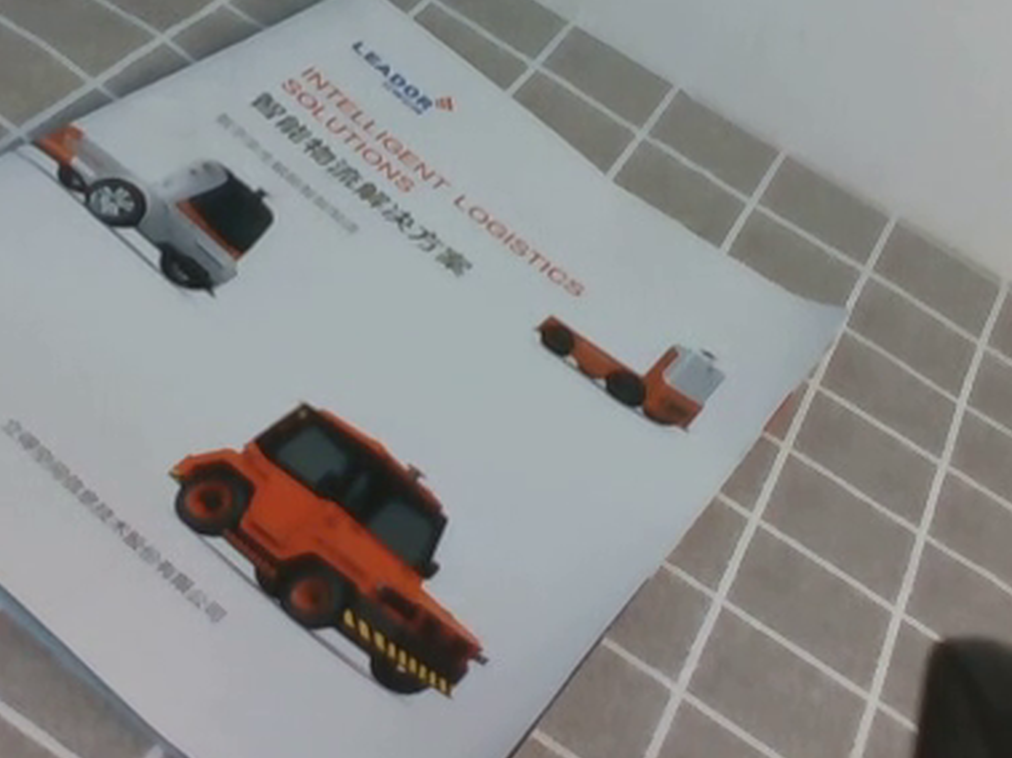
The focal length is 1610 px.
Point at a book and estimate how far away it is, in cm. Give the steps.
Position in the image: (287, 380)
Edge pixels: (6, 154), (611, 621)
Span in the image = sqrt((611 - 6)^2 + (621 - 154)^2) = 764 px
Real span ≈ 20.4 cm
Distance = focal length * real span / span in the image = 1610 * 20.4 / 764 = 43.0 cm
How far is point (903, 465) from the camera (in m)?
0.513
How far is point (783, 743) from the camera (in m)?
0.414
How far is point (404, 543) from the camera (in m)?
0.407
